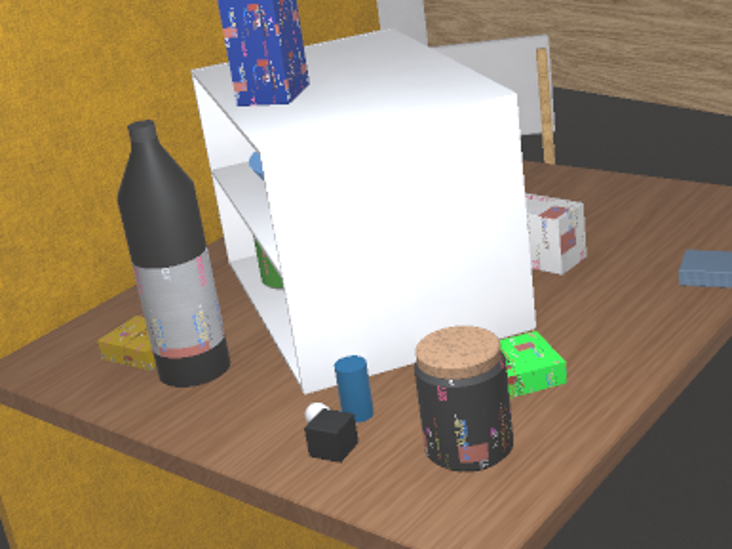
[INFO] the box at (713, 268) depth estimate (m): 1.4
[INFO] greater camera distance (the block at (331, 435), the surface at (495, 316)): surface at (495, 316)
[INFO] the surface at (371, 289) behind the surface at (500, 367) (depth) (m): 0.2
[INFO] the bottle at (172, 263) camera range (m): 1.3
